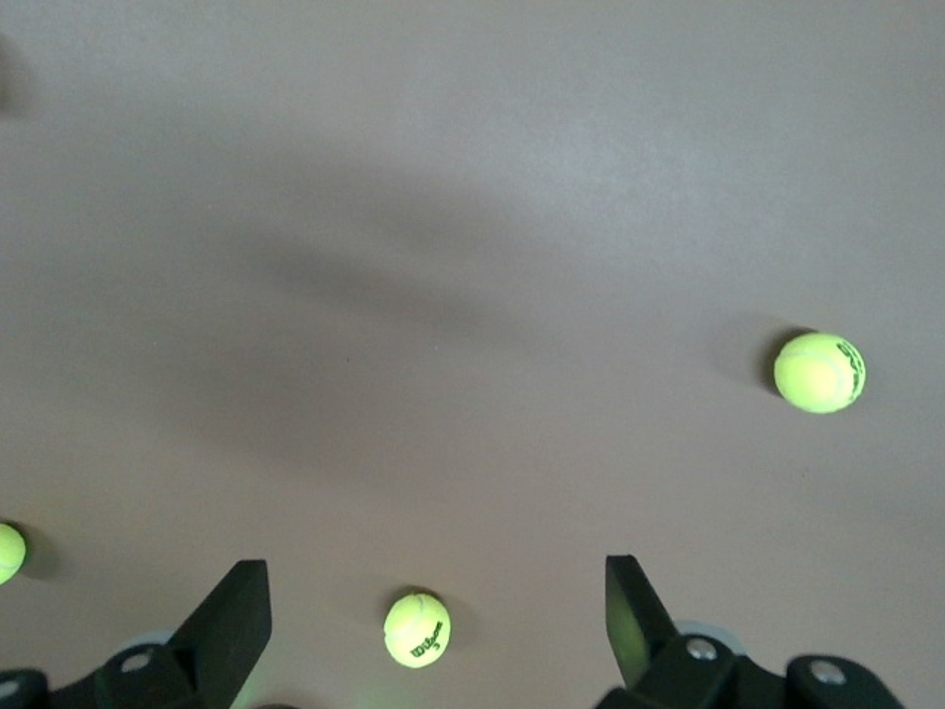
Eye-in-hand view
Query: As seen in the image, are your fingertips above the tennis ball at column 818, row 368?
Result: No.
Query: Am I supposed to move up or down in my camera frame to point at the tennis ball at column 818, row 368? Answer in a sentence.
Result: Camera frame says up.
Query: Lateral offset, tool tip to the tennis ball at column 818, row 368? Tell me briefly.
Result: For the tennis ball at column 818, row 368: 11.3 inches right.
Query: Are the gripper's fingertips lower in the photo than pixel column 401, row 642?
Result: No.
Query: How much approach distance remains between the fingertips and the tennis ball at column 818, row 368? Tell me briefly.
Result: About 11.4 inches along the axis.
